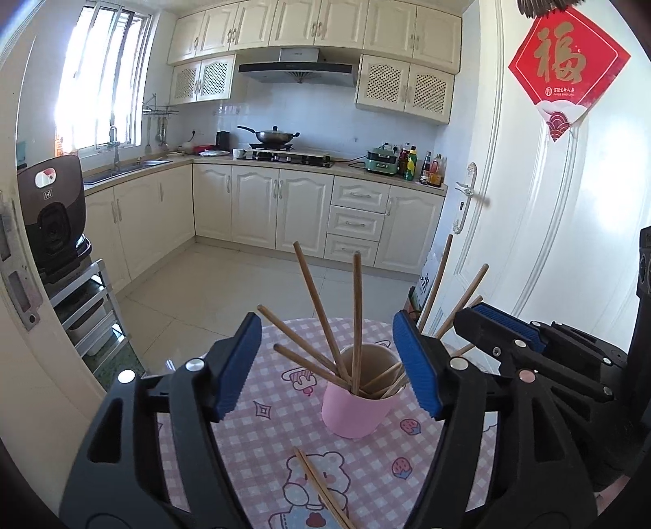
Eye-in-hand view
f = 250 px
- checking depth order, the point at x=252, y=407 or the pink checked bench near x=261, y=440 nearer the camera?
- the pink checked bench near x=261, y=440
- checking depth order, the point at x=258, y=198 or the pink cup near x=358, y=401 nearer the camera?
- the pink cup near x=358, y=401
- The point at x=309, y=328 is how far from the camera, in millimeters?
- roughly 425 millimeters
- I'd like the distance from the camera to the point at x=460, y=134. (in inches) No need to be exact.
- roughly 56 inches
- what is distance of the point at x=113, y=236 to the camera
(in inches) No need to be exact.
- roughly 43 inches
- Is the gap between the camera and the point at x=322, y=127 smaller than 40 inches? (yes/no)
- no
